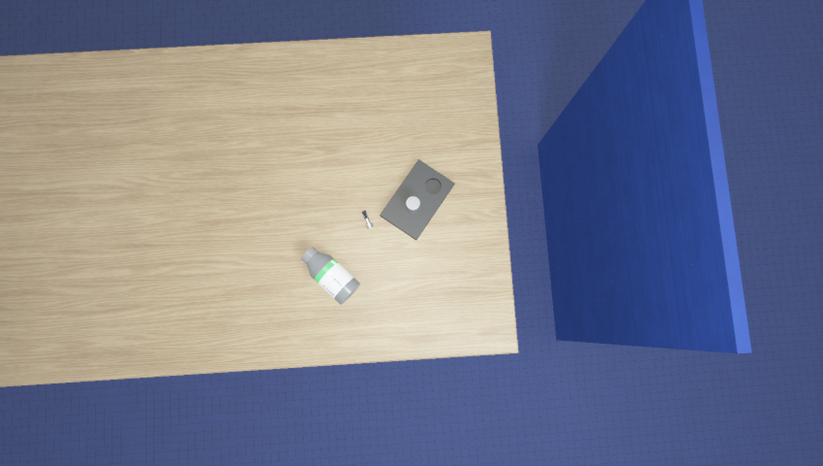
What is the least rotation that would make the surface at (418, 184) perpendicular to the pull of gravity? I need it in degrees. approx. 0 deg
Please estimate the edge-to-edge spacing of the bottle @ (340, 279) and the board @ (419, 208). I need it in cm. approx. 10.9 centimeters
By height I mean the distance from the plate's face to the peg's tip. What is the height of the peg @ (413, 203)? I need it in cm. approx. 3.6 centimeters
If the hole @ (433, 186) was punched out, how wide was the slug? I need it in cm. approx. 2.9 centimeters
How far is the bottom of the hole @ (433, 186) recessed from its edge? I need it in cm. approx. 0.9 centimeters
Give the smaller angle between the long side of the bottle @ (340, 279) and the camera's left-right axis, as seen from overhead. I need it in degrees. approx. 43 deg
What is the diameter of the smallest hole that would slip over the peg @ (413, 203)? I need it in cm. approx. 2.3 centimeters
